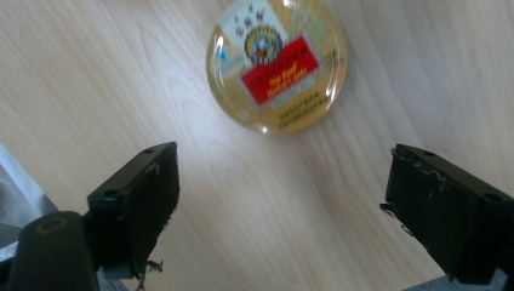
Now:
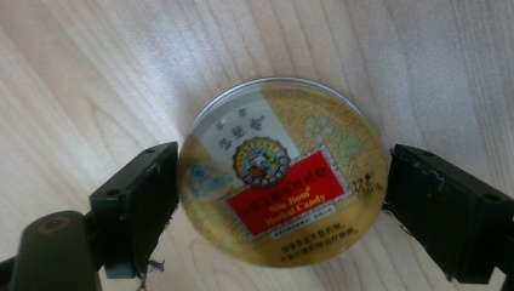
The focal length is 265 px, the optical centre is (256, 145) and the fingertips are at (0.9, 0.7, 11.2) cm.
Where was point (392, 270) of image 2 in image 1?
[364, 163]
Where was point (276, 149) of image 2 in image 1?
[273, 34]
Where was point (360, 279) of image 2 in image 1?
[341, 171]
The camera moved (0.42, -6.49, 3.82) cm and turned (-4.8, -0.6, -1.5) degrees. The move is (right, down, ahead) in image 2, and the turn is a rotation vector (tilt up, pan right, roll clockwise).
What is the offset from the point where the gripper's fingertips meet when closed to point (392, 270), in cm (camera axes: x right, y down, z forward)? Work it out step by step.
Same point in image 1: (364, 163)
Lens distortion: small
Corrected for the turn = (364, 163) rotated by (4.8, 0.6, 1.5) degrees = (367, 144)
Disparity in y = 144 - 270 = -126 px
Pixels from centre = 144 - 145 = -1 px
Depth = (focal length * move down - pixels from centre * move ahead) / disparity = (265 * (-6.49) - (-1) * 3.82) / (-126) = (-1719.85 - (-3.82)) / (-126) = -1716.03 / (-126) = 13.6 cm
Right of the camera ~ 7.0 cm
Down from the camera ~ 6.6 cm
Offset = (right, down, depth) - fingertips = (7.0, 6.6, 13.6) - (0.9, 0.7, 11.2) = (6.1, 5.9, 2.4) cm
Is that point where the fingertips would close? no
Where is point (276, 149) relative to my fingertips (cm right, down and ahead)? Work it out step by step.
Same point in image 1: (273, 34)
Lens distortion: small
Corrected for the turn = (273, 34) rotated by (4.8, 0.6, 1.5) degrees = (280, 7)
Disparity in y = 7 - 149 = -142 px
Pixels from centre = 7 - 145 = -138 px
Depth = (focal length * move down - pixels from centre * move ahead) / disparity = (265 * (-6.49) - (-138) * 3.82) / (-142) = (-1719.85 - (-527.16)) / (-142) = -1192.69 / (-142) = 8.4 cm
Right of the camera = (x - centre x) * depth / focal length = (276 - 256) * 8.4 / 265 = 0.6 cm
Down from the camera = (y - centre y) * depth / focal length = (149 - 145) * 8.4 / 265 = 0.1 cm
Offset = (right, down, depth) - fingertips = (0.6, 0.1, 8.4) - (0.9, 0.7, 11.2) = (-0.3, -0.6, -2.8) cm
Is that point where the fingertips would close? maybe
